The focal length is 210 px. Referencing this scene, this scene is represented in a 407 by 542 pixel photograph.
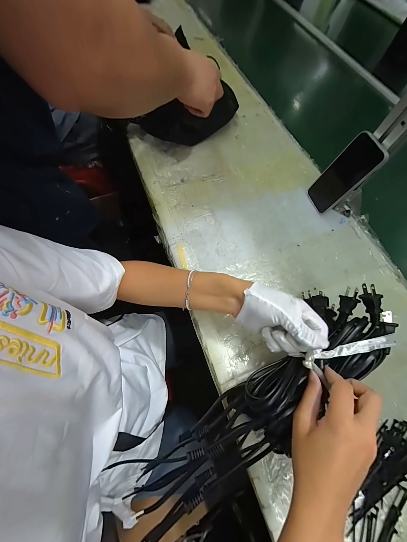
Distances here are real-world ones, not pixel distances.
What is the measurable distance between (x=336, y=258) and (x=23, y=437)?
0.52 meters

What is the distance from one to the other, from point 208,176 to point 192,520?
1003 mm

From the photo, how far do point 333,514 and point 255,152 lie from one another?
0.64 metres

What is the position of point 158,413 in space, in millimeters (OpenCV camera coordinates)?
(-96, 309, 465)

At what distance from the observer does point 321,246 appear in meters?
0.45

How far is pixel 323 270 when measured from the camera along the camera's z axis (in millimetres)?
429

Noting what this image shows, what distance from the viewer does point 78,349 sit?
241mm

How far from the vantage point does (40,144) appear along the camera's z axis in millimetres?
328

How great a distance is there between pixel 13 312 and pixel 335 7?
2.09 m

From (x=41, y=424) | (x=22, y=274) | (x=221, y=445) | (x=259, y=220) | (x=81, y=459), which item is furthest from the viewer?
(x=259, y=220)

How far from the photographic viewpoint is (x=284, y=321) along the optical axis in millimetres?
257

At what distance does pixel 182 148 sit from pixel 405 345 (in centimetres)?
62.5

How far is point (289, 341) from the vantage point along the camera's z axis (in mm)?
272

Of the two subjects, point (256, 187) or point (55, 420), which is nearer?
point (55, 420)

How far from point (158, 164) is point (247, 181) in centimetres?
21.9

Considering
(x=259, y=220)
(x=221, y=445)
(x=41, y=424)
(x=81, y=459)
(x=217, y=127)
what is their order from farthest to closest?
(x=217, y=127) > (x=259, y=220) > (x=221, y=445) > (x=81, y=459) > (x=41, y=424)

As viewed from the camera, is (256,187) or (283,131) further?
(283,131)

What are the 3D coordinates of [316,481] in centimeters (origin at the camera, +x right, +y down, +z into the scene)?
(10.8, 20.0, 20.5)

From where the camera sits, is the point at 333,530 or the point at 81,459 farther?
the point at 81,459

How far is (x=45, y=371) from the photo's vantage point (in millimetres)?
205

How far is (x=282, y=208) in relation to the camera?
48.5 cm

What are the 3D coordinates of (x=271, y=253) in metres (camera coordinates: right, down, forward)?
(0.138, -0.036, 0.435)

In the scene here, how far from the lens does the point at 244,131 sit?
1.933ft
